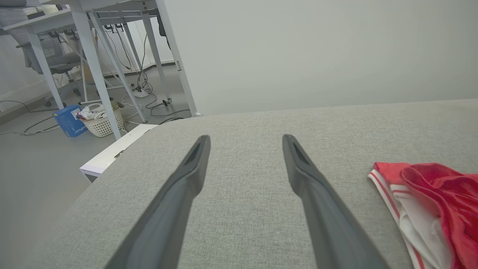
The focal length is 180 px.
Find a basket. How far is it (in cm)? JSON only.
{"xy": [98, 126], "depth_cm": 125.1}
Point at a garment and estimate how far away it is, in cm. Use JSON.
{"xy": [422, 178], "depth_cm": 16.0}
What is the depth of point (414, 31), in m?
0.465
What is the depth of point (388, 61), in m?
0.517
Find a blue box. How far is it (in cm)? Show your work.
Location: (73, 127)
Endpoints: (64, 107), (77, 135)
Size in pixels = √((77 - 64)² + (135 - 107)²) = 31 px
Actual size ≈ 22.5 cm
Depth = focal length × actual size / size in pixels = 180 × 22.5 / 31 = 130.6 cm
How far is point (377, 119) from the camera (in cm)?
33.3
